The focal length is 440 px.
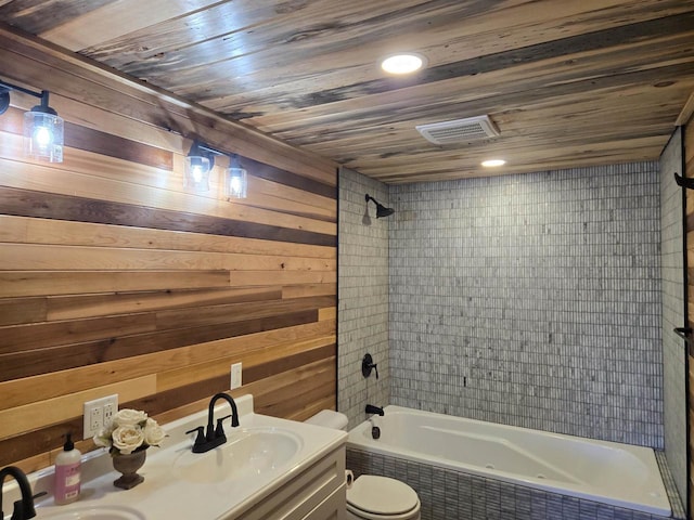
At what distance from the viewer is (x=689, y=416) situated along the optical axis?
2066 millimetres

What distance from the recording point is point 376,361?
11.4 ft

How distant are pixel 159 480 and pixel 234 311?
81 centimetres

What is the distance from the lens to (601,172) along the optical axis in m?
2.98

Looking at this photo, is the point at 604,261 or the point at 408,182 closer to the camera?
the point at 604,261

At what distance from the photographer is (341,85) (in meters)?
1.71

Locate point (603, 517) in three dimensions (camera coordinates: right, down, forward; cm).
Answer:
(129, 130, 223)

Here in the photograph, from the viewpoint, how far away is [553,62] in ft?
4.97

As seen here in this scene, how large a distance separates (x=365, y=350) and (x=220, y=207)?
1.75 m

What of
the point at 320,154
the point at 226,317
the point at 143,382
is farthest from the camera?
the point at 320,154

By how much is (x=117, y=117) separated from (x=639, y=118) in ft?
7.41

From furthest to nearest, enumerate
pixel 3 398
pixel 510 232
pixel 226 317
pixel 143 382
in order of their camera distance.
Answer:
pixel 510 232, pixel 226 317, pixel 143 382, pixel 3 398

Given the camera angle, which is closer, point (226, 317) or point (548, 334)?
point (226, 317)

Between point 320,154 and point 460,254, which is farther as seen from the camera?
point 460,254

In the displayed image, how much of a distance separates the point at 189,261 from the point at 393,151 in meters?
1.37

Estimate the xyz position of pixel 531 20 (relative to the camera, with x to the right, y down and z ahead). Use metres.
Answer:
(0.53, -0.69, 1.26)

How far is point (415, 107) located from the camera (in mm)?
1936

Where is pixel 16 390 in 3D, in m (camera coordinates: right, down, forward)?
(-0.99, 0.39, 1.33)

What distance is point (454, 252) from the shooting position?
136 inches

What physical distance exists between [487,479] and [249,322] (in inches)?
63.5

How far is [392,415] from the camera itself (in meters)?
3.48

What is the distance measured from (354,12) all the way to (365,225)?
2191 millimetres

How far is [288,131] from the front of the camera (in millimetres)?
2283
